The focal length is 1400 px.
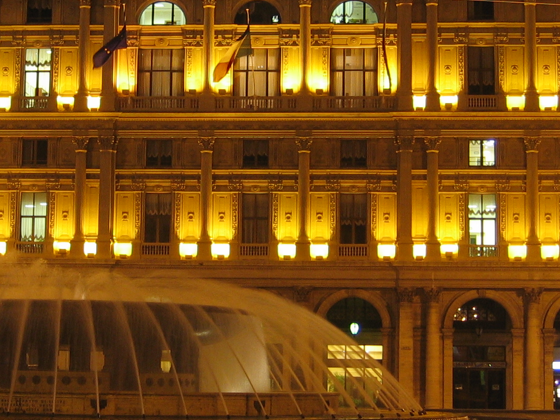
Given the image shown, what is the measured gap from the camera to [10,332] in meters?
26.3

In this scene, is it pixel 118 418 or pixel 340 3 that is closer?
pixel 118 418

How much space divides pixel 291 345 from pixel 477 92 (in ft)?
102

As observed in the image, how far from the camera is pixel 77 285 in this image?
27594 mm

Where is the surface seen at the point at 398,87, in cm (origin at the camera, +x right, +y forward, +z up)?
(493, 5839, 511)

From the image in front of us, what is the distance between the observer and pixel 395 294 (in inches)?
2256

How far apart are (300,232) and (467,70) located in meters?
9.73

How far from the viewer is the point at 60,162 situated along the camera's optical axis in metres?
58.7

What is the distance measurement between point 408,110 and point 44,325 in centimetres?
3341

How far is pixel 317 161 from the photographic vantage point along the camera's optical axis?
58.4m

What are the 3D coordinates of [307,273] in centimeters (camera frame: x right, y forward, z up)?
(113, 5739, -261)

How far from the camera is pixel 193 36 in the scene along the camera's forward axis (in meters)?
59.3

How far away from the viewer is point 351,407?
28.8m

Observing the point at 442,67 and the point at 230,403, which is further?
the point at 442,67

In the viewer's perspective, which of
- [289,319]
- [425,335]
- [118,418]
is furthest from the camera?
[425,335]

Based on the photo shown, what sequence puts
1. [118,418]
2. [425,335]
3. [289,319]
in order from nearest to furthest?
[118,418], [289,319], [425,335]

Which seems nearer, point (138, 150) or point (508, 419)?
point (508, 419)

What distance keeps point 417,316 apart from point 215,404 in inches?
1259

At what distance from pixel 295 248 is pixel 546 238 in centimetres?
1024

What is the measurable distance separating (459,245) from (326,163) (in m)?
6.41

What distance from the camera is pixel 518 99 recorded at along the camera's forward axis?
191 ft

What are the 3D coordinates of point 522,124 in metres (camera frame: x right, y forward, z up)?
(9.98, 57.94, 3.53)

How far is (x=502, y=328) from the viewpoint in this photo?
191ft
